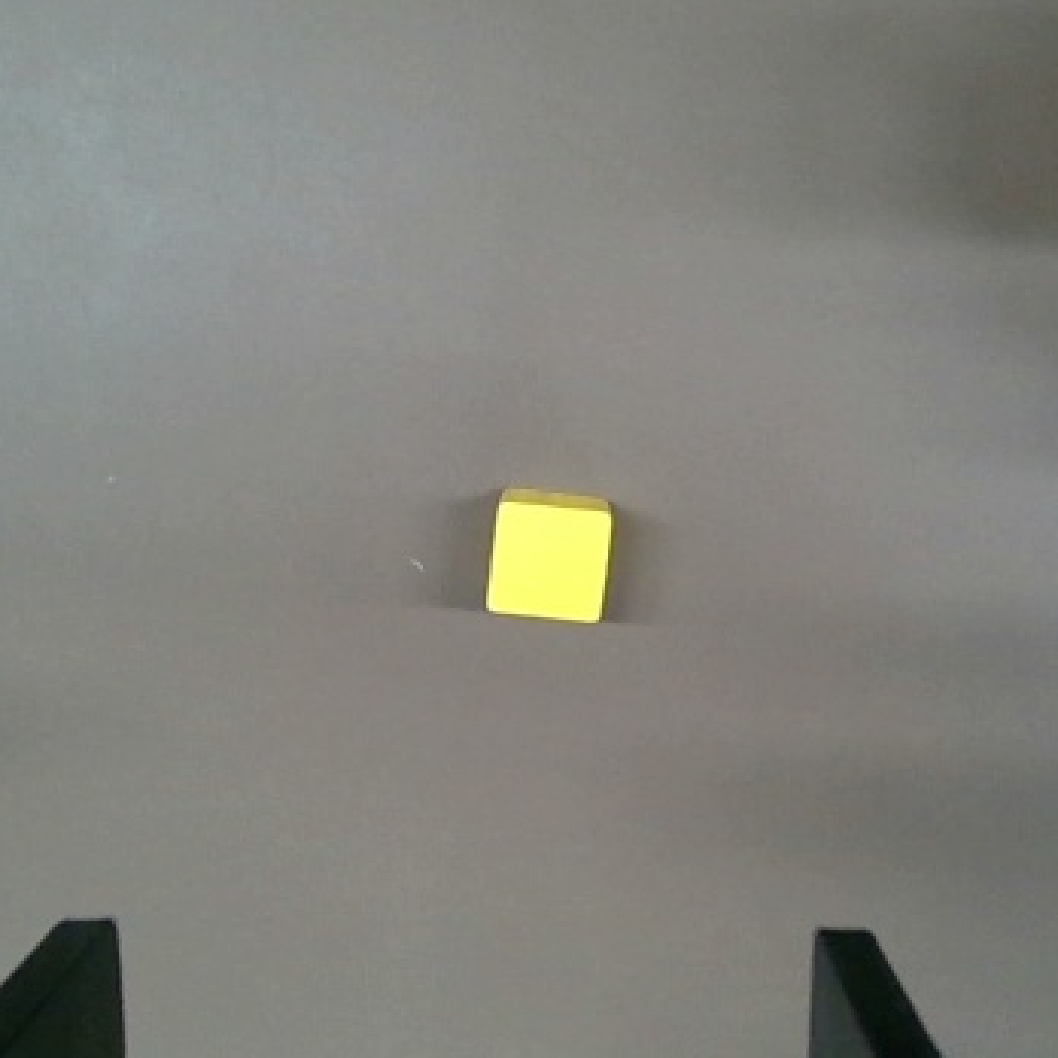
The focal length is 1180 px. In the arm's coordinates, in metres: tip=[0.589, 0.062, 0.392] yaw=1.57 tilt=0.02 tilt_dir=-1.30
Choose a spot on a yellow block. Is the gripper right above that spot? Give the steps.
Yellow block: pixel (551, 539)
Spot straight below the gripper: (541, 567)
Offset right in the picture ≈ 0.005 m
Offset up in the picture ≈ 0.013 m
Picture right, in the arm's axes = (cos(yaw), sin(yaw)) = (cos(1.57), sin(1.57)) = (0.001, 1.000)
Picture up, in the arm's axes = (-sin(yaw), cos(yaw)) = (-1.000, 0.001)
Move = offset right · picture right + offset up · picture up = 0.005 · (0.001, 1.000) + 0.013 · (-1.000, 0.001) = (-0.013, 0.005) m
Goal = tip + move = (0.589, 0.062) + (-0.013, 0.005) = (0.576, 0.067) m
Length of the move = √((-0.013)² + 0.005²) = 0.014 m
Lined up (within 0.02 m)? 0.014 < 0.02, so yes
